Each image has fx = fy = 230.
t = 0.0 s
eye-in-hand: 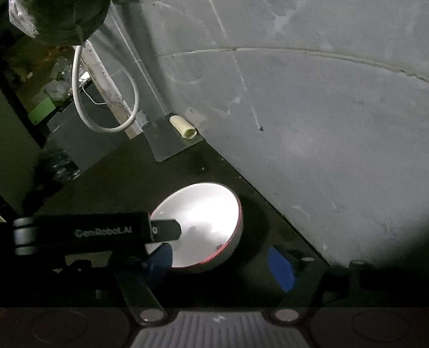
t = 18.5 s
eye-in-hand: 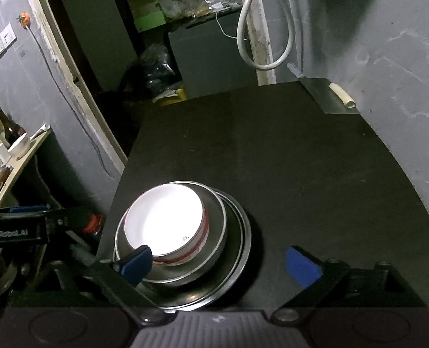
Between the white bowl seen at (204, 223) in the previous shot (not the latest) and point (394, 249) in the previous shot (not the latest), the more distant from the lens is the white bowl seen at (204, 223) in the previous shot (not the latest).
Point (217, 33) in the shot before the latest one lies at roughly eleven centimetres from the camera.
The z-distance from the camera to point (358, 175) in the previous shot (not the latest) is eight centimetres.
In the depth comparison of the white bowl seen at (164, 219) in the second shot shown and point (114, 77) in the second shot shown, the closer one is the white bowl seen at (164, 219) in the second shot shown.
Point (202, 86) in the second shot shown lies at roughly one hundred eighteen centimetres from the camera.
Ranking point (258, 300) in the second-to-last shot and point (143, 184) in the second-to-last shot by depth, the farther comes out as point (143, 184) in the second-to-last shot.
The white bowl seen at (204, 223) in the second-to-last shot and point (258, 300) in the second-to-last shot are seven centimetres apart.
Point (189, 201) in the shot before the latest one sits nineteen centimetres from the camera.
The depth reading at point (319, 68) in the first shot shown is seven centimetres.
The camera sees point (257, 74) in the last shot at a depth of eighty-two centimetres.
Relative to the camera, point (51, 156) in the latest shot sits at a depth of ninety-six centimetres.
